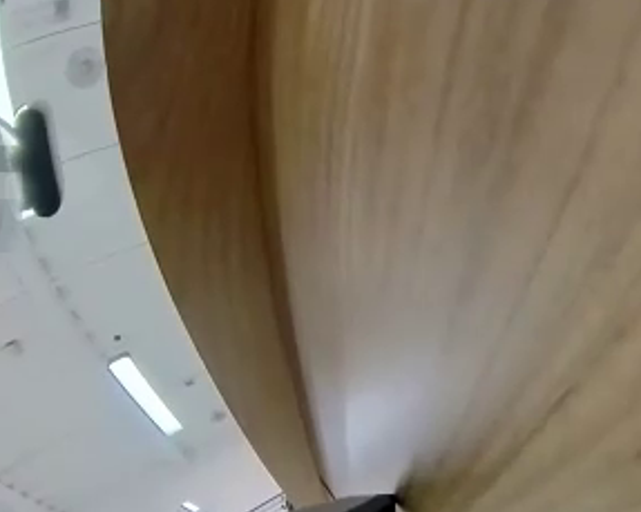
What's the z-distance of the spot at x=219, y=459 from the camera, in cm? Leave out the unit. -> 418.5
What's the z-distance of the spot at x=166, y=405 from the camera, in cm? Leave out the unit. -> 334.3
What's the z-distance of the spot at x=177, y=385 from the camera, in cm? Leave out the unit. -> 331.1
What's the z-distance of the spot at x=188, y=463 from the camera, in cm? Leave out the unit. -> 392.3
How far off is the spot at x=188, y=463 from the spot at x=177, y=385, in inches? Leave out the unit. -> 55.6
